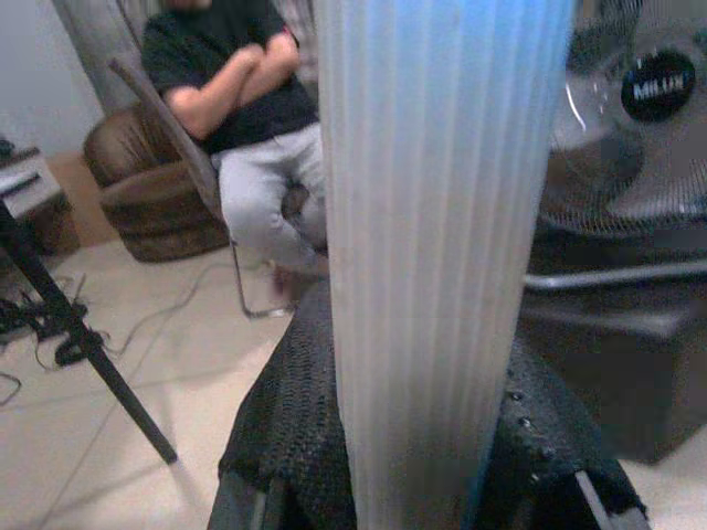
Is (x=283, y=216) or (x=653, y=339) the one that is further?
(x=283, y=216)

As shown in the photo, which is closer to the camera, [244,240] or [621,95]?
[621,95]

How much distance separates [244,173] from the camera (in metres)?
1.169

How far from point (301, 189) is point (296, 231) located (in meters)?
0.122

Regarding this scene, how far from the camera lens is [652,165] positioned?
69.3 cm

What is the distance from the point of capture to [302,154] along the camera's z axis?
1188 millimetres

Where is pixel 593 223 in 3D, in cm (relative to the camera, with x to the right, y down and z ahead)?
(39.8, -6.5, 74.9)

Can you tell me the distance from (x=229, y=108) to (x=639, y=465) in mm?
1196

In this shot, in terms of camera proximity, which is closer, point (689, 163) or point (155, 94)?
point (689, 163)

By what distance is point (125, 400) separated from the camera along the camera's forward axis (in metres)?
0.885

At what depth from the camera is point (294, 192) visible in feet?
4.046

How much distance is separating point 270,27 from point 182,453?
1.101 metres

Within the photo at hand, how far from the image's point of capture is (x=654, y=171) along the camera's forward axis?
69.7 centimetres

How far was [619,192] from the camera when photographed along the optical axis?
0.721 meters

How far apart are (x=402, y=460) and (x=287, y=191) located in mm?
1210

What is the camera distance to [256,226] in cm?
111.2

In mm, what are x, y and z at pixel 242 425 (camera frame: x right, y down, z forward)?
(-16, 23, 63)

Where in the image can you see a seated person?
[238,133]
